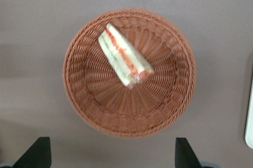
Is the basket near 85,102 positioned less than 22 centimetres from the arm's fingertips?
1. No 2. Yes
1
